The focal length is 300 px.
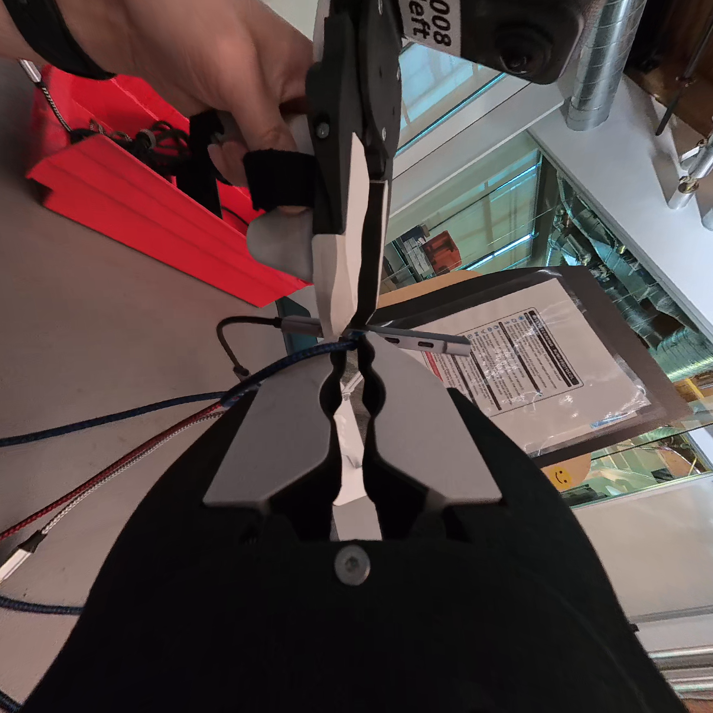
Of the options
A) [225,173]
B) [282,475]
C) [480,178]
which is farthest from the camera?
[480,178]

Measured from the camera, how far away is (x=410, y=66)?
252.3 centimetres

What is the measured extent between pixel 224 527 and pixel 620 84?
165.08 inches

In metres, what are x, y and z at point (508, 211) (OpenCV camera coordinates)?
(2.299, -2.187, 4.511)

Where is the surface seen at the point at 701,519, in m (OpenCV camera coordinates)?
(3.134, 1.483, 2.719)

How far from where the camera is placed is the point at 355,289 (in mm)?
151

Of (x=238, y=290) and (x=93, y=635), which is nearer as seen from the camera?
(x=93, y=635)

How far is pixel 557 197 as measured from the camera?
4044mm

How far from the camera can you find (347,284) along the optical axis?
143mm

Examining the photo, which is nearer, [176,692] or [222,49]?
[176,692]

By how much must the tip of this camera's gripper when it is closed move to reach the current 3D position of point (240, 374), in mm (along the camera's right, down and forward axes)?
(-140, 29, 218)

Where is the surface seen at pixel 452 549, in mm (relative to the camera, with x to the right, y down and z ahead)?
(17, 34, 52)

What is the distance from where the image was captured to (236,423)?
0.274 feet

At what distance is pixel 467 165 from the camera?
295.6 centimetres

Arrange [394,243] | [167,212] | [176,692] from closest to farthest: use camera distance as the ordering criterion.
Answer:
[176,692], [167,212], [394,243]

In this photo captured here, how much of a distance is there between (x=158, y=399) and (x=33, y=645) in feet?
0.548

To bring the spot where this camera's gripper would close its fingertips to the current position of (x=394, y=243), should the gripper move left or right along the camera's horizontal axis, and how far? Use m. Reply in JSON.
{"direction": "right", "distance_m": 0.488}

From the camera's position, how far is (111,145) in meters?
0.229

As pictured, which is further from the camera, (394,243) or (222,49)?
(394,243)

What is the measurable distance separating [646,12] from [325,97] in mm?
4123

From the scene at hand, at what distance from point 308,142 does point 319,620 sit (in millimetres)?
164

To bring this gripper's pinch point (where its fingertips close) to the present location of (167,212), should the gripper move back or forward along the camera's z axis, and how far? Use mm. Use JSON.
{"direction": "forward", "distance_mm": 146}

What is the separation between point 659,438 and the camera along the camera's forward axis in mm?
3070

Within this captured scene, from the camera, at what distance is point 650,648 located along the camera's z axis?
2.643 metres

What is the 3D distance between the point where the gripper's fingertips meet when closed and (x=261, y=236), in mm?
71

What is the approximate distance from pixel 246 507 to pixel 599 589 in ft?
0.217

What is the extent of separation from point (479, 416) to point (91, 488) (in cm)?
24.9
